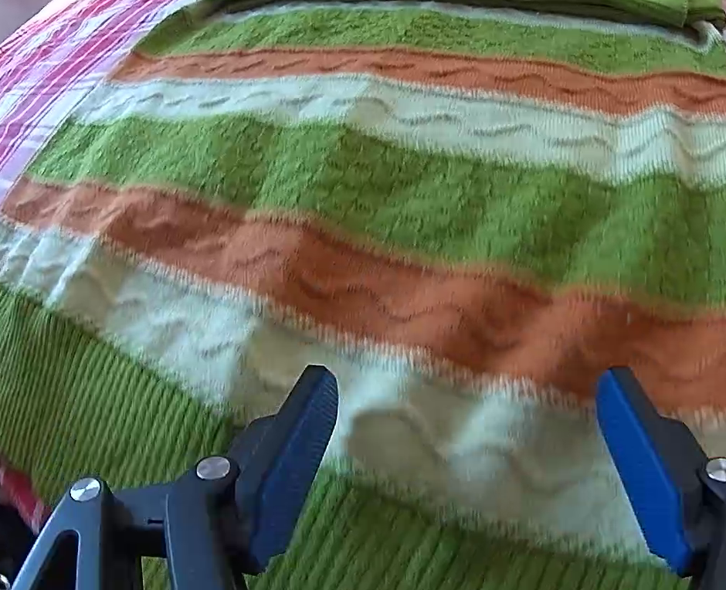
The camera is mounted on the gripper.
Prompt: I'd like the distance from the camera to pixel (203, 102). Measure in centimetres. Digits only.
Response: 23.2

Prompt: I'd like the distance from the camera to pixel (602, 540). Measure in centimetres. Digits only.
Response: 9.6

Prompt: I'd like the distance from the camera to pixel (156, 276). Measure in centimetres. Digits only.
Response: 17.5

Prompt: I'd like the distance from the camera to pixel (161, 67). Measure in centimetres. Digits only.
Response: 28.1

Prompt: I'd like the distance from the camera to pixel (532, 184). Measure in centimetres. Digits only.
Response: 15.1

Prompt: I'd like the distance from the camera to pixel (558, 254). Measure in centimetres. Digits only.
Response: 13.7

